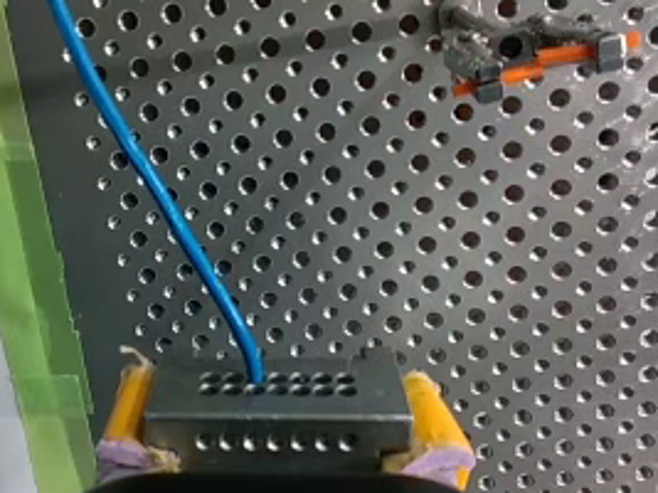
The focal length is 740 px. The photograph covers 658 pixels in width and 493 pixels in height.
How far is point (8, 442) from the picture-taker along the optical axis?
0.413 metres

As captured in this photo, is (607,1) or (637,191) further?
(637,191)

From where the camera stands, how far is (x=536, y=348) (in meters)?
0.375

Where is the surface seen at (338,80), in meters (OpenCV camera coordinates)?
(0.004, -0.073, 0.333)

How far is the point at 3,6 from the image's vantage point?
32.7 centimetres

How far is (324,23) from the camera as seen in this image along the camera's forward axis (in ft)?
1.065

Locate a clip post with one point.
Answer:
[533, 45]

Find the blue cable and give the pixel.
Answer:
(158, 193)

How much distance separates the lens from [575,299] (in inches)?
14.35

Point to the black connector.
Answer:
(277,417)

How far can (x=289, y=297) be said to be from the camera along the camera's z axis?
0.370 meters

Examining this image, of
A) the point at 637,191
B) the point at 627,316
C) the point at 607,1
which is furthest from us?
the point at 627,316

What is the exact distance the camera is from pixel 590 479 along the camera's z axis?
0.400 m

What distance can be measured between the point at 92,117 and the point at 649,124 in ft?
0.811

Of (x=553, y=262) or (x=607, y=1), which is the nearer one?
(x=607, y=1)

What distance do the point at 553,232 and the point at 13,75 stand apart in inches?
10.28

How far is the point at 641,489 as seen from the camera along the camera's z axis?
1.316ft

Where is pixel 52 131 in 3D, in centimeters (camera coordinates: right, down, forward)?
(-13.1, -5.4, 34.6)

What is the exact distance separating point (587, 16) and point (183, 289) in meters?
0.220

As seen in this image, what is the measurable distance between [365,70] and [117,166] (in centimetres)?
12.6
